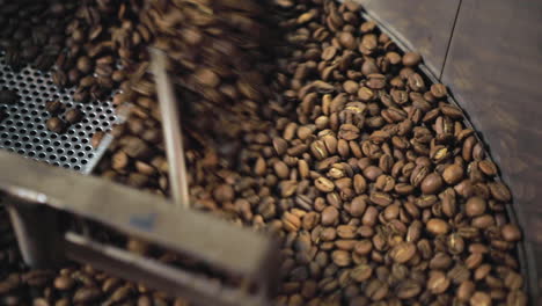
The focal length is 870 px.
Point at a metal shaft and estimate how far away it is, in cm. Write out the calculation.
Position in the image: (170, 130)
Edge pixels: (156, 49), (184, 206)
Apparent size = sqrt((184 - 156)^2 + (206 - 49)^2) = 159 px
Actual size: about 7.5 cm
Depth = focal length * actual size / apparent size = 870 * 7.5 / 159 = 41.0 cm
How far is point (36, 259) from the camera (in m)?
0.452
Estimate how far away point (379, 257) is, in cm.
47.9
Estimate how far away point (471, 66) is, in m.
0.521
